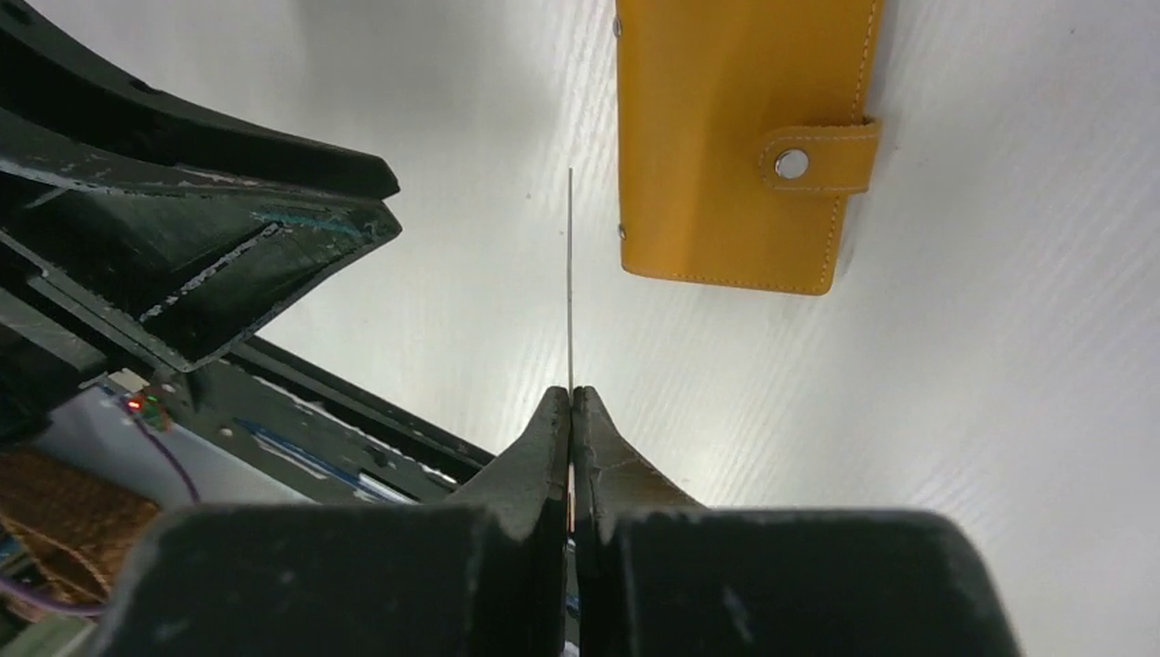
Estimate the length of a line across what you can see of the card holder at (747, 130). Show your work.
True size ≈ 8.2 cm
Edges: (620, 147), (876, 147)
Size in the image = 876 - 620 = 256 px
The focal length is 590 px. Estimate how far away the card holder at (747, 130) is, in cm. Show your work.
Distance from the camera = focal length · true size / size in the image = 590 · 8.2 / 256 = 18.9 cm
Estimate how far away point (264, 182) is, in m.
0.18
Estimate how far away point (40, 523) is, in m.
0.61
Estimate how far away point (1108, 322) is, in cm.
18.8
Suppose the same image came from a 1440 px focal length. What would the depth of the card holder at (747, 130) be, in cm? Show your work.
Distance from the camera = focal length · true size / size in the image = 1440 · 8.2 / 256 = 46.1 cm
